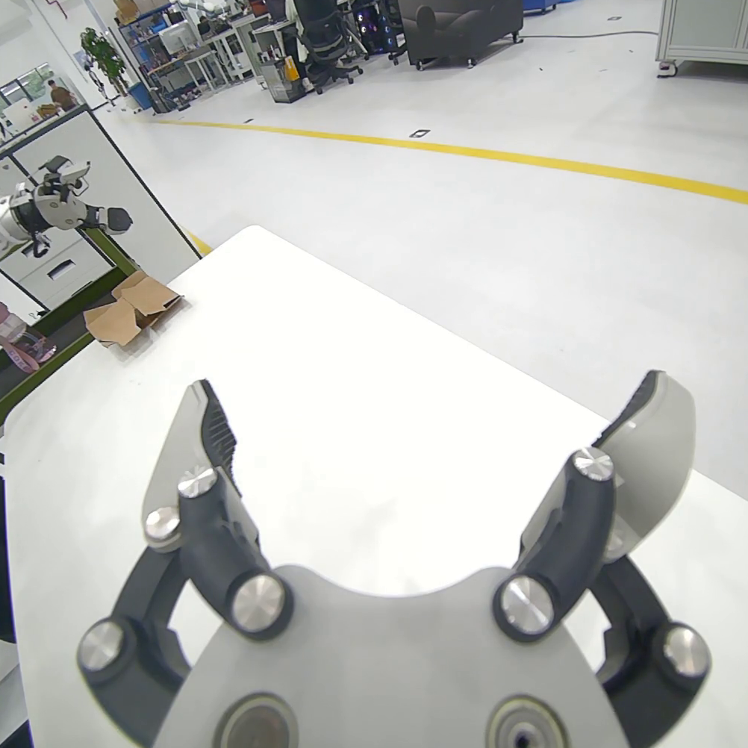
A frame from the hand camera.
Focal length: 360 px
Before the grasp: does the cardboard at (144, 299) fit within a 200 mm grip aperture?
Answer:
Yes
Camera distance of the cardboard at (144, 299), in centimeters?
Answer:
59.0 cm
